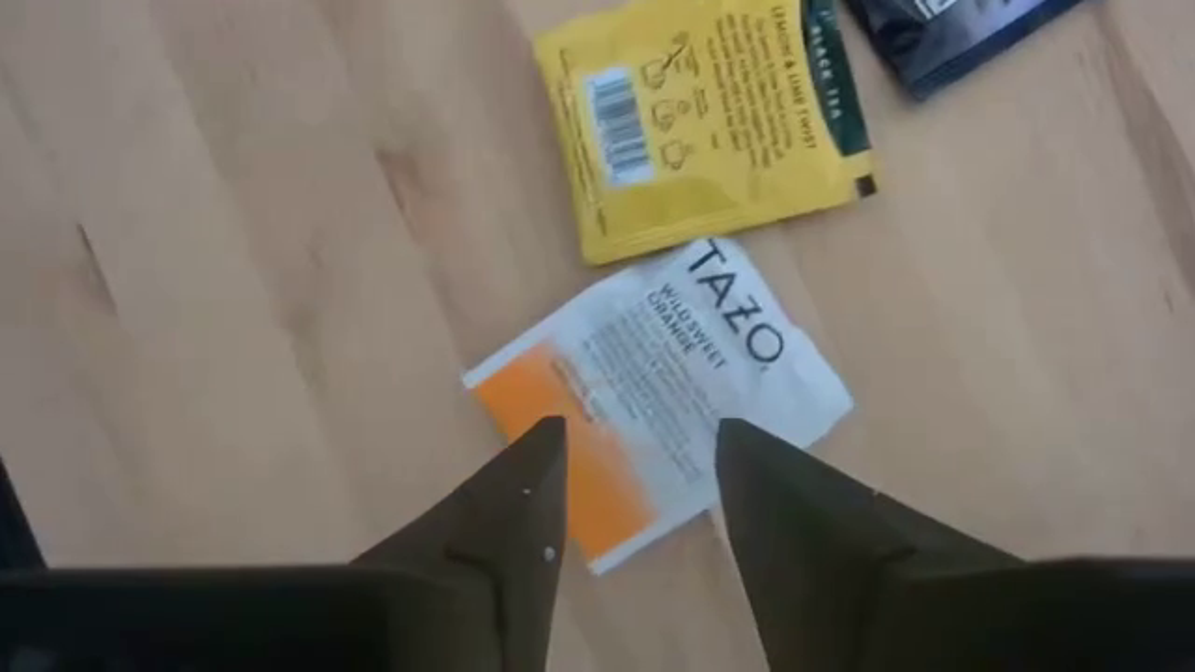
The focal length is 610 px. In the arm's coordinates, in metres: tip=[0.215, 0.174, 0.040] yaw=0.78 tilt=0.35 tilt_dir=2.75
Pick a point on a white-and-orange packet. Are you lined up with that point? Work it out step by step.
White-and-orange packet: at (654, 396)
Going straight down, the gripper lands at: (660, 403)
Gap right in the picture ≈ -0.001 m
Gap up in the picture ≈ 0.001 m
Picture right, in the arm's axes = (cos(yaw), sin(yaw)) = (cos(0.78), sin(0.78)) = (0.711, 0.703)
Picture up, in the arm's axes = (-sin(yaw), cos(yaw)) = (-0.703, 0.711)
Move = gap right × picture right + gap up × picture up = -0.001 × (0.711, 0.703) + 0.001 × (-0.703, 0.711) = (-0.001, 0.000) m
Target = tip + move = (0.215, 0.174) + (-0.001, 0.000) = (0.214, 0.174) m
Distance to move = √((-0.001)² + 0.000²) = 0.001 m
Lined up (within 0.02 m)? 0.001 < 0.02, so yes
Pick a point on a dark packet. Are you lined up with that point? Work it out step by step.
Dark packet: at (953, 28)
Going straight down, the gripper lands at: (660, 403)
Gap right in the picture ≈ 0.070 m
Gap up in the picture ≈ 0.094 m
Picture right, in the arm's axes = (cos(yaw), sin(yaw)) = (cos(0.78), sin(0.78)) = (0.711, 0.703)
Picture up, in the arm's axes = (-sin(yaw), cos(yaw)) = (-0.703, 0.711)
Move = gap right × picture right + gap up × picture up = 0.070 × (0.711, 0.703) + 0.094 × (-0.703, 0.711) = (-0.016, 0.116) m
Target = tip + move = (0.215, 0.174) + (-0.016, 0.116) = (0.199, 0.290) m
Distance to move = √((-0.016)² + 0.116²) = 0.117 m
Lined up (within 0.02 m)? 0.117 ≥ 0.02, so no
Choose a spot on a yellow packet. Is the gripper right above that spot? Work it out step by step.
Yellow packet: at (701, 112)
Going straight down, the gripper lands at: (660, 403)
Gap right in the picture ≈ 0.009 m
Gap up in the picture ≈ 0.075 m
Picture right, in the arm's axes = (cos(yaw), sin(yaw)) = (cos(0.78), sin(0.78)) = (0.711, 0.703)
Picture up, in the arm's axes = (-sin(yaw), cos(yaw)) = (-0.703, 0.711)
Move = gap right × picture right + gap up × picture up = 0.009 × (0.711, 0.703) + 0.075 × (-0.703, 0.711) = (-0.046, 0.060) m
Target = tip + move = (0.215, 0.174) + (-0.046, 0.060) = (0.169, 0.234) m
Distance to move = √((-0.046)² + 0.060²) = 0.076 m
Lined up (within 0.02 m)? 0.076 ≥ 0.02, so no
